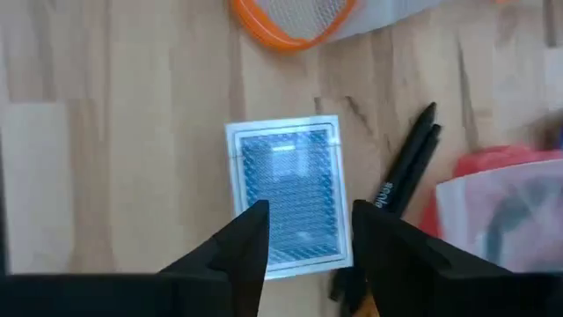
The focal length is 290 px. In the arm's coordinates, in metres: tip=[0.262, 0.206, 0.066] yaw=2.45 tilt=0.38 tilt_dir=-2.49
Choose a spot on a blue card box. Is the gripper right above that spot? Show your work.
Blue card box: pixel (288, 190)
Where the gripper would land: (292, 193)
Error right in the picture ≈ -0.002 m
Error up in the picture ≈ 0.001 m
Picture right, in the arm's axes = (cos(yaw), sin(yaw)) = (cos(2.45), sin(2.45)) = (-0.770, 0.638)
Picture up, in the arm's axes = (-sin(yaw), cos(yaw)) = (-0.638, -0.770)
Move = error right * picture right + error up * picture up = -0.002 * (-0.770, 0.638) + 0.001 * (-0.638, -0.770) = (0.001, -0.002) m
Goal = tip + move = (0.262, 0.206) + (0.001, -0.002) = (0.263, 0.204) m
Length of the move = sqrt(0.001^2 + (-0.002)^2) = 0.002 m
Lined up (within 0.02 m)? 0.002 < 0.02, so yes
